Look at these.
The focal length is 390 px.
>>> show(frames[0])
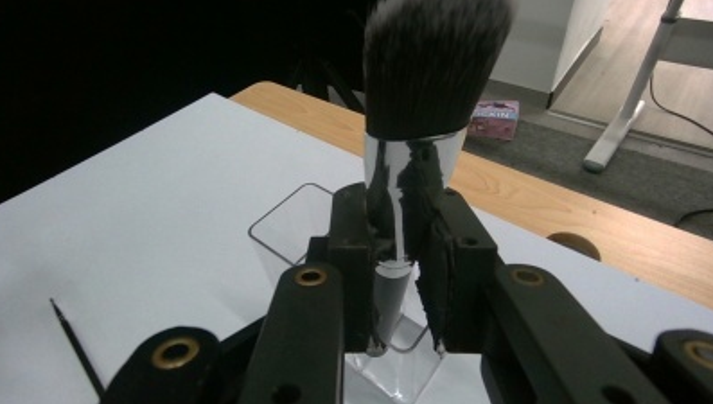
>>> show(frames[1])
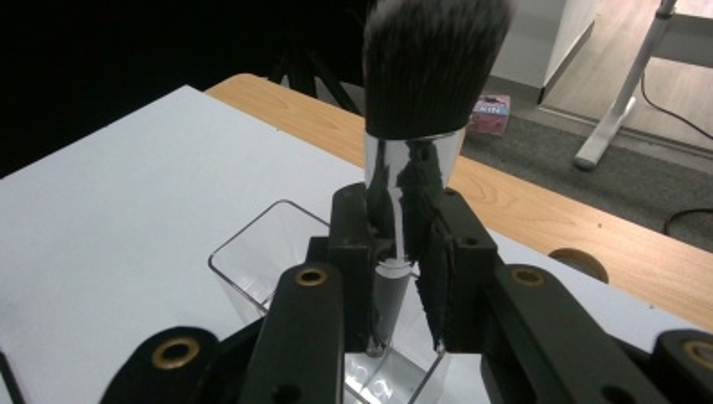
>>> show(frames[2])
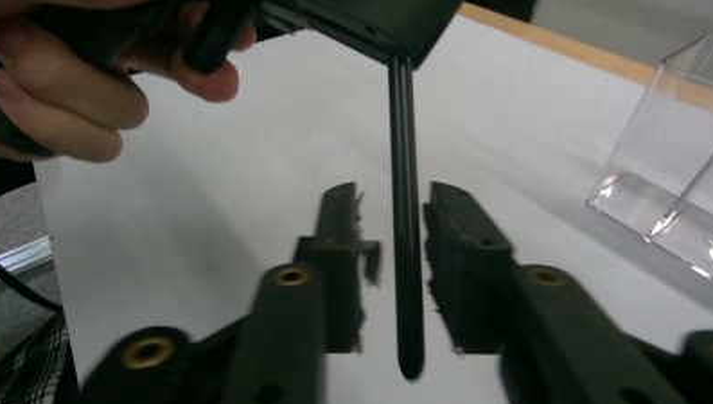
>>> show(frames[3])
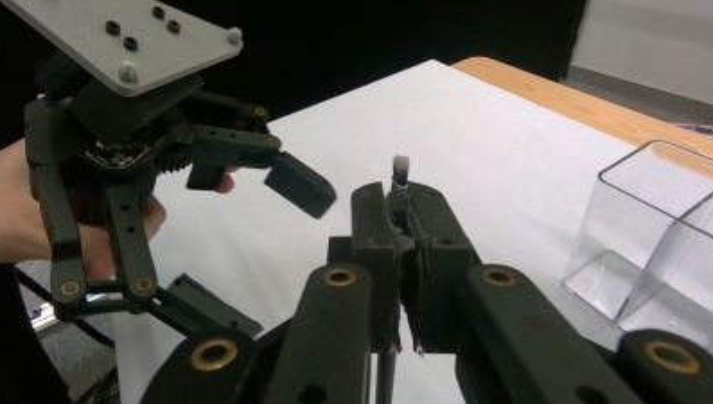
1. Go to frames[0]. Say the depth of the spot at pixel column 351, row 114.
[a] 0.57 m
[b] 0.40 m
a
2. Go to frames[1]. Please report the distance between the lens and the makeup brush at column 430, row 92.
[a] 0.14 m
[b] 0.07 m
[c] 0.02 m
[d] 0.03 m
b
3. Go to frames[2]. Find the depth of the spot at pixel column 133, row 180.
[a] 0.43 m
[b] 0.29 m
b
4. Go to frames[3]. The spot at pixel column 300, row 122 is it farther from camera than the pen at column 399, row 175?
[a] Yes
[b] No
a
